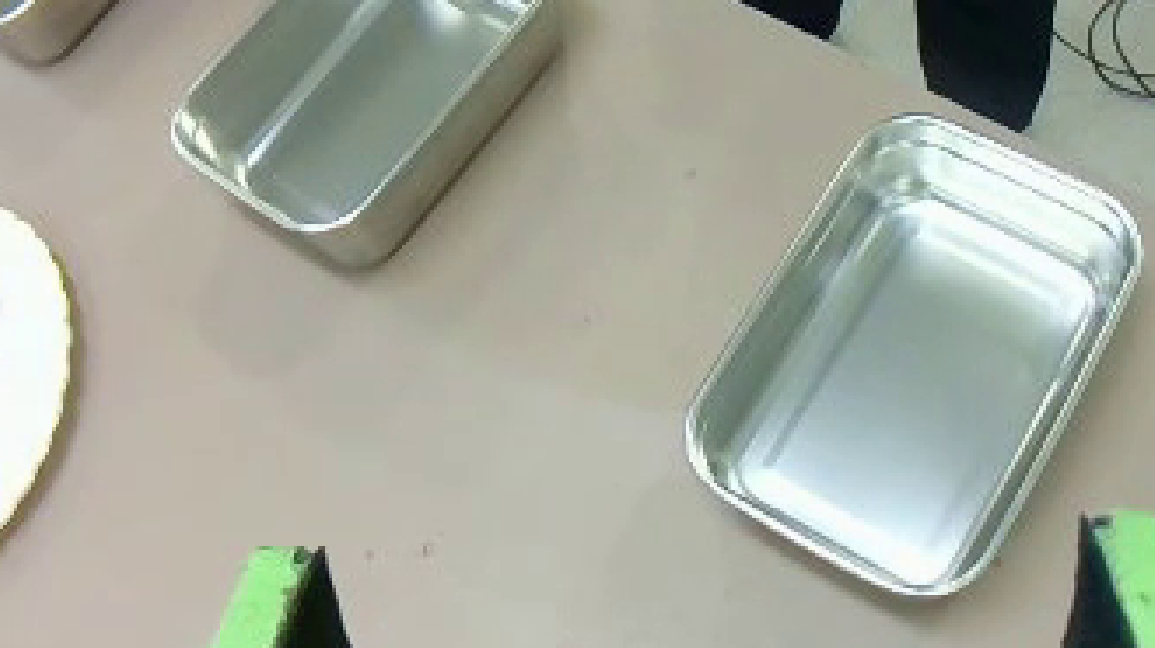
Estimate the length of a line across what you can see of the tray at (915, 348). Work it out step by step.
Actual span ≈ 13.4 cm
Edges: (771, 275), (1061, 429)
Span in the image = sqrt((1061 - 771)^2 + (429 - 275)^2) = 328 px
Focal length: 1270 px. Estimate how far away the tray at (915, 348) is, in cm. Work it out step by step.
Depth = focal length * actual span / span in the image = 1270 * 13.4 / 328 = 51.9 cm
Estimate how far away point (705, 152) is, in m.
0.586
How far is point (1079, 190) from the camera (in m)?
0.495
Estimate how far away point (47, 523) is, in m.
0.553
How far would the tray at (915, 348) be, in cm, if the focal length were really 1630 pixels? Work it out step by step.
Depth = focal length * actual span / span in the image = 1630 * 13.4 / 328 = 66.6 cm
